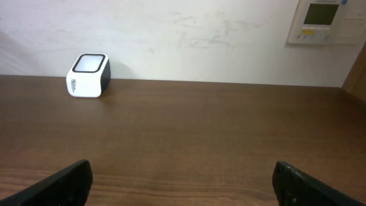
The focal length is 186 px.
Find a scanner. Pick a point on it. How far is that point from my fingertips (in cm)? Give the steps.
Where the fingertips would meet: pixel (180, 170), depth ~ 9.5 cm
Scanner: pixel (88, 74), depth ~ 48.7 cm
Ahead = object depth - fingertip depth = 48.7 - 9.5 = 39.2 cm
Right of the fingertips ~ -24.3 cm
Down from the fingertips ~ -10.8 cm
Distance = sqrt(ahead**2 + right**2 + down**2) = sqrt(39.2**2 + (-24.3)**2 + (-10.8)**2) = 47.4 cm
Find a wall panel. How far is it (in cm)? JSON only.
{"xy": [322, 20], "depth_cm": 54.4}
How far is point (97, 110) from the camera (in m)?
0.457
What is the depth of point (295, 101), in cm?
53.7
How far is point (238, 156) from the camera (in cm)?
33.8
